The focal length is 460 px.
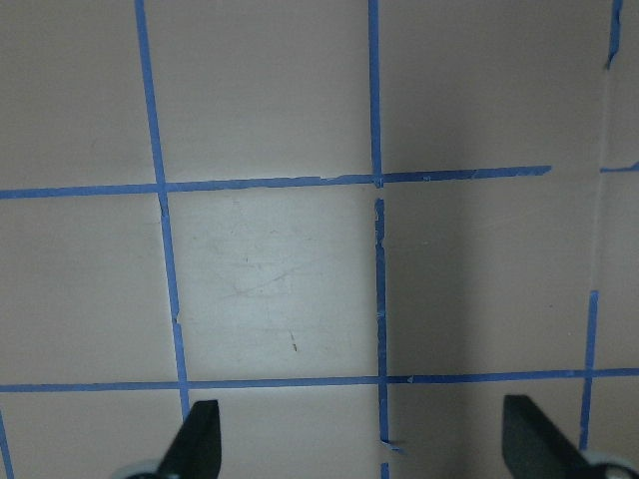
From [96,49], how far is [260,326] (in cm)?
34.9

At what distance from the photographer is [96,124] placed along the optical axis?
501 mm

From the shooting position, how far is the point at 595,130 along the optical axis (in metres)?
0.487

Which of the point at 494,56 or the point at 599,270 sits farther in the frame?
the point at 599,270

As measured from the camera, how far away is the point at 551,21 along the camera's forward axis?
46.7 cm

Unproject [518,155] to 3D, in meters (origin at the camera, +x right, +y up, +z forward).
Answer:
(0.210, 0.092, 0.495)

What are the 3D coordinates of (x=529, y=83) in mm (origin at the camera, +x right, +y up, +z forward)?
(215, 164, 479)

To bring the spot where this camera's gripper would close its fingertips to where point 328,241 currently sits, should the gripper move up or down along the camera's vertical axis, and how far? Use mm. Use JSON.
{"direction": "up", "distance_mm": 57}

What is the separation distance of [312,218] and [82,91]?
281 mm

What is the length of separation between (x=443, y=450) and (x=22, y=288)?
1.774 feet

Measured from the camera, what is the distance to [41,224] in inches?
20.69

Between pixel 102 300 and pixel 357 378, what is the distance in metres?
0.315

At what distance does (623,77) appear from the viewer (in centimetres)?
47.5

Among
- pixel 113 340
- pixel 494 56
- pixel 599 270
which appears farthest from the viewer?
pixel 113 340

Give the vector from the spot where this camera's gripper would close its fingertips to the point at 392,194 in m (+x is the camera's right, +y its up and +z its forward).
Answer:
(0.065, 0.109, 0.347)

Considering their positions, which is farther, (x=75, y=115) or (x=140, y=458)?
(x=140, y=458)

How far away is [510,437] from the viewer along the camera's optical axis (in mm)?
140

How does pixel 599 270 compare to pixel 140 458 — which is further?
pixel 140 458

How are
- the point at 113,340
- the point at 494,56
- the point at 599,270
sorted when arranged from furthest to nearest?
the point at 113,340 → the point at 599,270 → the point at 494,56

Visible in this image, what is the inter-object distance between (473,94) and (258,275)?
305 millimetres

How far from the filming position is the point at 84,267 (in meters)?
0.535

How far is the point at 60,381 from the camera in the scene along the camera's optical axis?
1.855ft

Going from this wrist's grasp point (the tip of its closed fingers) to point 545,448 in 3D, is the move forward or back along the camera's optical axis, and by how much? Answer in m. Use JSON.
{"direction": "back", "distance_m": 0.043}

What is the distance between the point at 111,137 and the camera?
504mm

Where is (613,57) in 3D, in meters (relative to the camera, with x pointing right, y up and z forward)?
(0.298, 0.189, 0.472)

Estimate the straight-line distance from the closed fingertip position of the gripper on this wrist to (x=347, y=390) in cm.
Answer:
41.5

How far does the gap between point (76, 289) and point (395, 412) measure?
40.6 centimetres
